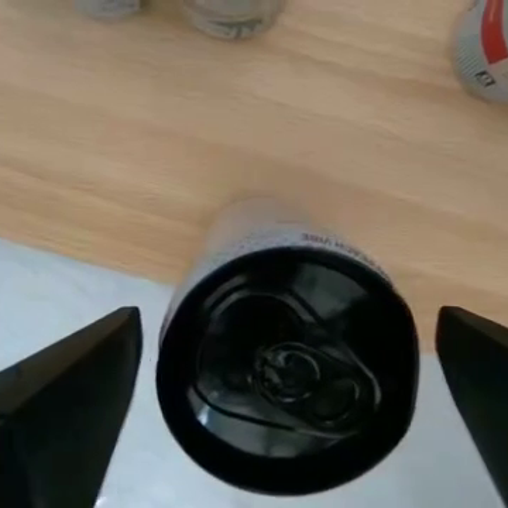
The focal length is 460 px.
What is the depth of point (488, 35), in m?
0.193
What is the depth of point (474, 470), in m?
0.324
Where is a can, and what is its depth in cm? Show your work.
Location: (288, 366)
Opposite edges: (222, 478), (355, 249)
Apparent size = sqrt((355 - 222)^2 + (478 - 249)^2) = 265 px
Physical size ≈ 5.4 cm
Depth = focal length * physical size / apparent size = 460 * 5.4 / 265 = 9.4 cm
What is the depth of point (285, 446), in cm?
9.5
